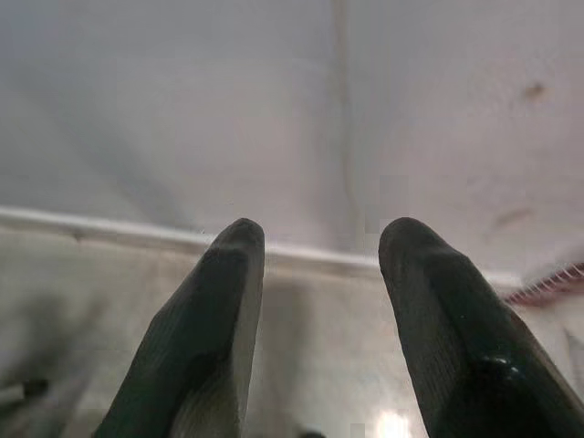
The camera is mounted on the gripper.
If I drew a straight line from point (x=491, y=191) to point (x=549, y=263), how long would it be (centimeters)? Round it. About 21 centimetres, straight-line.
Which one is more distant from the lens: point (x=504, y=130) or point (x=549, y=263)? Point (x=549, y=263), I'd say.
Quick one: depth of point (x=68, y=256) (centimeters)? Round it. Depth: 82 centimetres.
